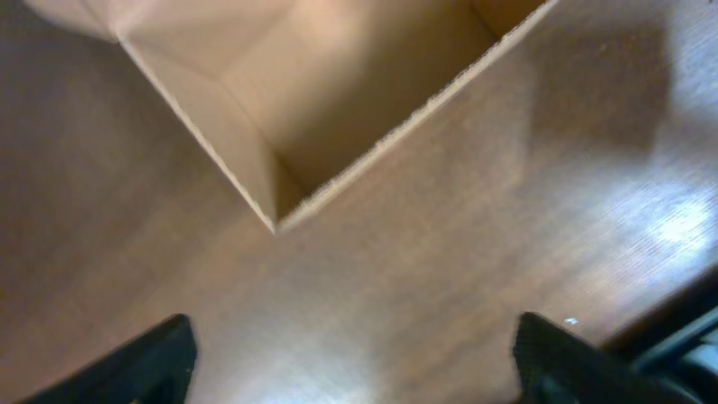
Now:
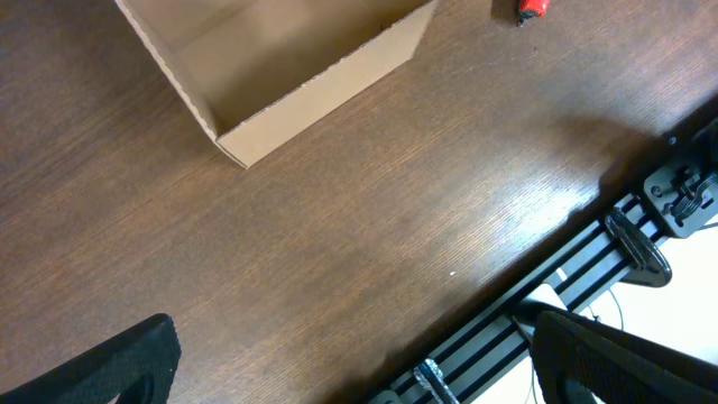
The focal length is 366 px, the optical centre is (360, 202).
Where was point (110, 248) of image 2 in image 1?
[186, 302]
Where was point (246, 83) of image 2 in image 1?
[303, 106]
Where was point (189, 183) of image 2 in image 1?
[254, 230]
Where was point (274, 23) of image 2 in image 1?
[329, 21]
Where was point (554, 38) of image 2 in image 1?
out of view
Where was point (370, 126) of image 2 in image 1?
[461, 144]
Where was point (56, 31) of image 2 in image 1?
[95, 71]
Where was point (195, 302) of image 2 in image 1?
[277, 354]
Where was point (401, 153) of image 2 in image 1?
[502, 176]
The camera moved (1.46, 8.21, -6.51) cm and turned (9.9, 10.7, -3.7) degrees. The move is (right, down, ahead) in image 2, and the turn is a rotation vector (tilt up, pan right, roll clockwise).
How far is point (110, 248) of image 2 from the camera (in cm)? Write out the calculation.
Match in image 1: (186, 302)
Lens distortion: small
Without the rotation = (186, 302) rotated by (-9.9, -10.7, 3.7) degrees = (66, 375)
Disparity in y = 375 - 248 = 127 px
Pixels from centre = 375 - 202 = 173 px
Depth = (focal length * move down - pixels from centre * move ahead) / disparity = (366 * 8.21 - 173 * (-6.51)) / 127 = (3004.86 - (-1126.23)) / 127 = 4131.09 / 127 = 32.5 cm
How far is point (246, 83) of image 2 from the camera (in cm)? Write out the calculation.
Match in image 1: (303, 106)
Lens distortion: small
Without the rotation = (303, 106) rotated by (-9.9, -10.7, 3.7) degrees = (237, 163)
Disparity in y = 163 - 83 = 80 px
Pixels from centre = 163 - 202 = -39 px
Depth = (focal length * move down - pixels from centre * move ahead) / disparity = (366 * 8.21 - (-39) * (-6.51)) / 80 = (3004.86 - 253.89) / 80 = 2750.97 / 80 = 34.4 cm
